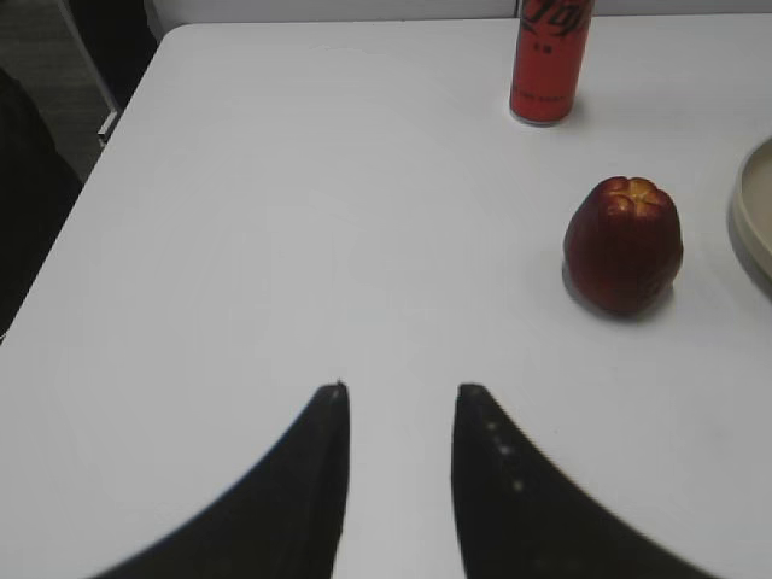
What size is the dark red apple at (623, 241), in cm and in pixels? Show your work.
Real size: about 8.9 cm
Endpoints: (620, 319), (626, 178)
Size in pixels = sqrt((626 - 620)^2 + (319 - 178)^2) = 141 px
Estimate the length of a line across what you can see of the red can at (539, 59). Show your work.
Real size: about 5.2 cm
Endpoints: (515, 57), (581, 64)
Size in pixels = sqrt((581 - 515)^2 + (64 - 57)^2) = 66 px
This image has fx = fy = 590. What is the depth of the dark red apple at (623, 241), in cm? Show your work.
Depth = focal length * real size / size in pixels = 590 * 8.9 / 141 = 37.2 cm
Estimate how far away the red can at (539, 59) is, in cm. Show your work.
Depth = focal length * real size / size in pixels = 590 * 5.2 / 66 = 46.5 cm
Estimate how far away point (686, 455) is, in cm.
33.1
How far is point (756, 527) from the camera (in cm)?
30.9
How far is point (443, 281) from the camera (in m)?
0.40
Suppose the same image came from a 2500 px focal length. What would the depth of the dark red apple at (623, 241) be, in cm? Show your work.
Depth = focal length * real size / size in pixels = 2500 * 8.9 / 141 = 157.8 cm
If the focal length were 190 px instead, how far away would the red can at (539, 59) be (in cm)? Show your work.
Depth = focal length * real size / size in pixels = 190 * 5.2 / 66 = 15.0 cm
